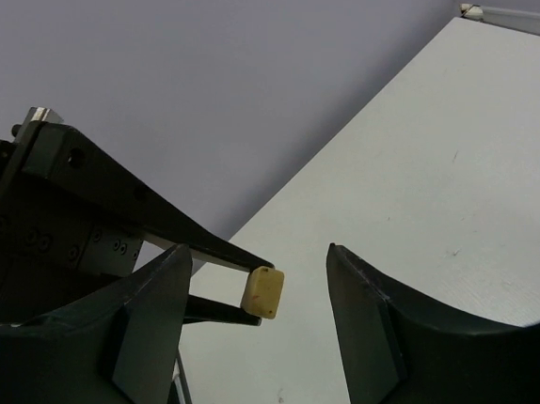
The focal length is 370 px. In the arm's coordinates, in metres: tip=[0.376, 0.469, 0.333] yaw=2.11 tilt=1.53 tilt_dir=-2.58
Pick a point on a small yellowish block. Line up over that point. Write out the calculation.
Small yellowish block: pixel (262, 295)
Where the gripper would land: (461, 389)
Error right in the image ≈ -0.020 m
Error up in the image ≈ -0.003 m
Image right, in the arm's axes = (cos(yaw), sin(yaw)) = (cos(2.11), sin(2.11)) = (-0.513, 0.858)
Image up, in the arm's axes = (-sin(yaw), cos(yaw)) = (-0.858, -0.513)
Move = error right * image right + error up * image up = -0.020 * (-0.513, 0.858) + (-0.003) * (-0.858, -0.513) = (0.013, -0.016) m
New position = tip + move = (0.376, 0.469) + (0.013, -0.016) = (0.389, 0.453) m
Distance to move = sqrt(0.013^2 + (-0.016)^2) = 0.021 m
Lined up before the move (within 0.02 m)? 0.021 >= 0.02, so no
